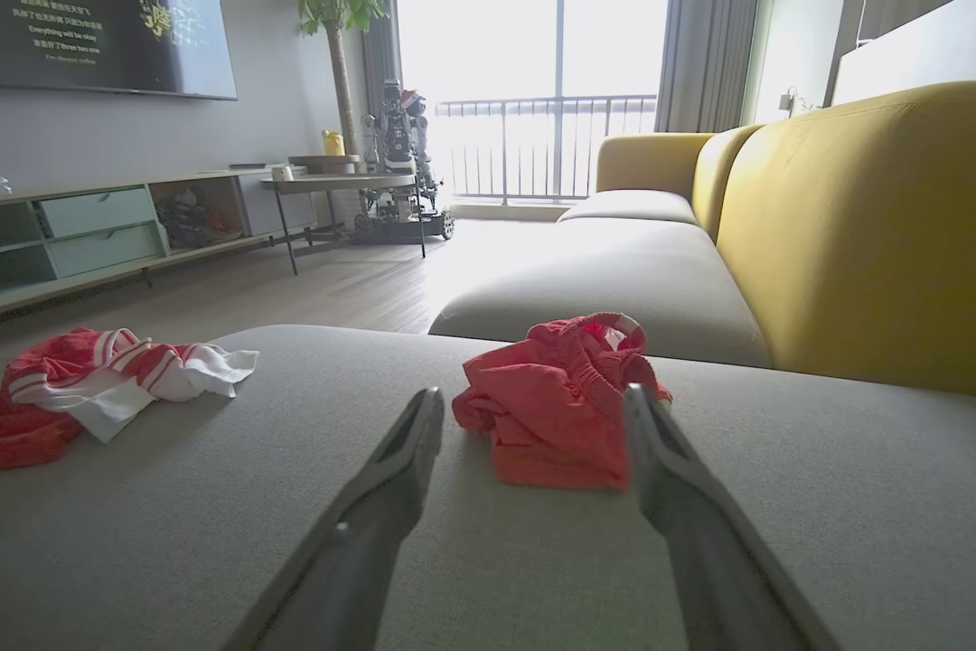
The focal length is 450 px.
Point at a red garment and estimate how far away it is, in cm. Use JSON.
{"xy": [539, 403], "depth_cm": 28.7}
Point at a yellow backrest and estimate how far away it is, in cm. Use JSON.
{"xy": [912, 227], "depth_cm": 47.8}
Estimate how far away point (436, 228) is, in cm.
289.5
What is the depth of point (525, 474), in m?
0.29
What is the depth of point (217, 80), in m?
2.33
